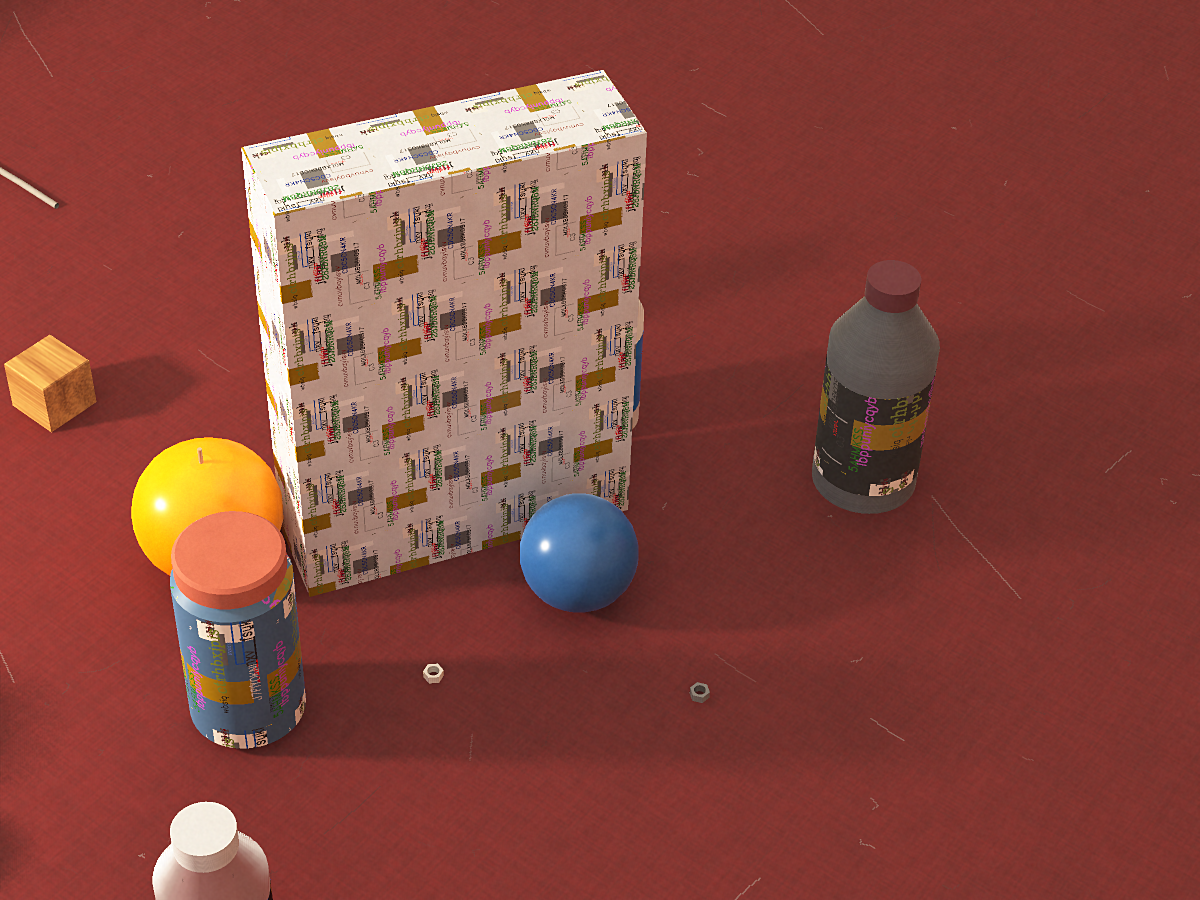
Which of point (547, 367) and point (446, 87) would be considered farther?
point (446, 87)

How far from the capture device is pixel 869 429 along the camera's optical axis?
4.283 ft

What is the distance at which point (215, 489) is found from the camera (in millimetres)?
1250

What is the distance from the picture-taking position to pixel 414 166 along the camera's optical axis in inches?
44.50

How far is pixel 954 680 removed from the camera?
1.264m

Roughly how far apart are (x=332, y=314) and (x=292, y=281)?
33 mm

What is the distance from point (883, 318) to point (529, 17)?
0.550 metres

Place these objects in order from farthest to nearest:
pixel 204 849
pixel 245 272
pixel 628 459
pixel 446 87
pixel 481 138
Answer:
1. pixel 446 87
2. pixel 245 272
3. pixel 628 459
4. pixel 481 138
5. pixel 204 849

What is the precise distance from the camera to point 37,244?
1.509 meters

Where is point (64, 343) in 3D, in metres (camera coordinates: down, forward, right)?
(-0.067, 1.441, -0.337)

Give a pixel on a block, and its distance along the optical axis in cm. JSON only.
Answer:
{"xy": [50, 383], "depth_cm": 136.3}

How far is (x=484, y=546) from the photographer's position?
1.322m

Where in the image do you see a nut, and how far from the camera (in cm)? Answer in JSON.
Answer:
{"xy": [699, 688], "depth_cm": 125.2}

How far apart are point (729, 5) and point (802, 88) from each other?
0.379ft

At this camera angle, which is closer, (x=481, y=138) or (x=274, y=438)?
(x=481, y=138)

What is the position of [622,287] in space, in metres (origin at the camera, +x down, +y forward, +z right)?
(-0.087, 1.224, 0.012)

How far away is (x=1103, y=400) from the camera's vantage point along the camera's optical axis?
1.429 metres

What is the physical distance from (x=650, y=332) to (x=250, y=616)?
41.4 cm

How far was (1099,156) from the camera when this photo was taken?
1.608 metres
